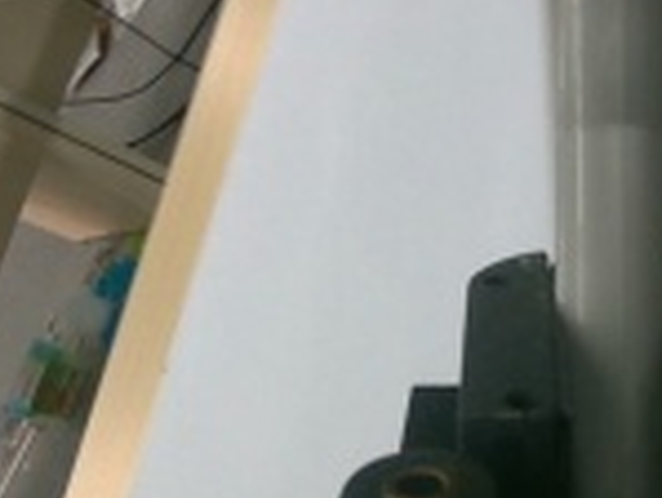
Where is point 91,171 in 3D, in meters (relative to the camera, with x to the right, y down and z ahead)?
(-0.415, -0.138, 1.851)

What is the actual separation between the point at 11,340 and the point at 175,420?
2.066 m

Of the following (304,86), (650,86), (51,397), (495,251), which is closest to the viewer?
(650,86)

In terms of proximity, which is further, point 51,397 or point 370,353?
point 51,397

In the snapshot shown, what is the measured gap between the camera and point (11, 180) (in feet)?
5.637

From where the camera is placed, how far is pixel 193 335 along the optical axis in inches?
16.60

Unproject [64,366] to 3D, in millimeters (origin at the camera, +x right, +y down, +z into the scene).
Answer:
(-511, 235, 2045)

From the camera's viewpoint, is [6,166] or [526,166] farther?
[6,166]

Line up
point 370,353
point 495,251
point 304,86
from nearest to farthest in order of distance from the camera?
point 495,251 < point 370,353 < point 304,86

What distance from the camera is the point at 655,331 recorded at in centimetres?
8.9

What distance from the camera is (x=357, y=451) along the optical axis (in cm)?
31.5

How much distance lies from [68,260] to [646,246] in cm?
229.5

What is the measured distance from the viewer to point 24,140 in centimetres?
172.6

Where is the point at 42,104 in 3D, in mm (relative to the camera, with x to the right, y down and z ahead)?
(-466, -240, 1736)

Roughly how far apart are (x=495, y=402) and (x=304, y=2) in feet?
1.319

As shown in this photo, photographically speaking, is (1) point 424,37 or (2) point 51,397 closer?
(1) point 424,37

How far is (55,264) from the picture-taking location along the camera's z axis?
2.345 metres

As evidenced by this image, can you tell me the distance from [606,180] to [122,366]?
0.440 metres

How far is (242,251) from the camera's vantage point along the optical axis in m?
0.418

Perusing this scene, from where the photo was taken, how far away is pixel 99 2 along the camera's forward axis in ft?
5.859

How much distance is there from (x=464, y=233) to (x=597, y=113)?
0.224 metres

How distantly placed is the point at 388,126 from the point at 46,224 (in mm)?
2000

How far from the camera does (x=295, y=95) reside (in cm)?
43.2
